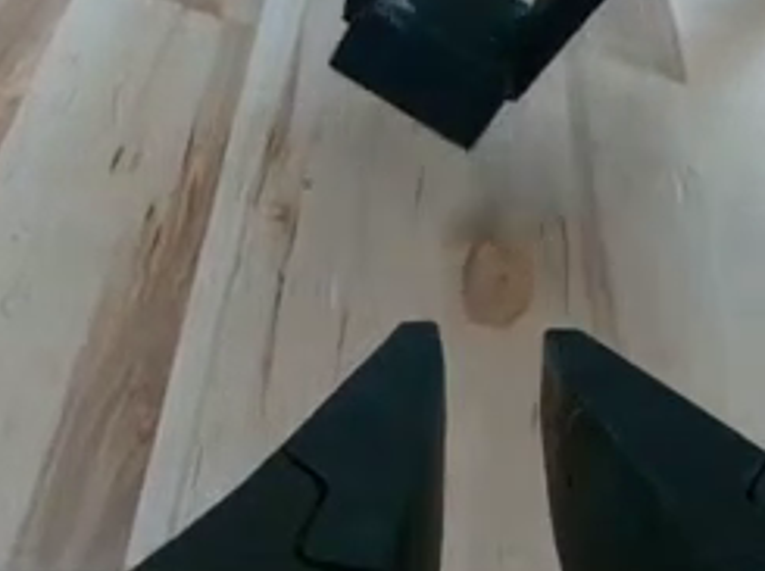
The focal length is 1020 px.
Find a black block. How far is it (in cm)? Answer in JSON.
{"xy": [429, 42], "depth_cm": 20.4}
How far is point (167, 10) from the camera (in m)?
0.25
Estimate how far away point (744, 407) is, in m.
0.23
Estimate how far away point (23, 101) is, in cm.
21.5
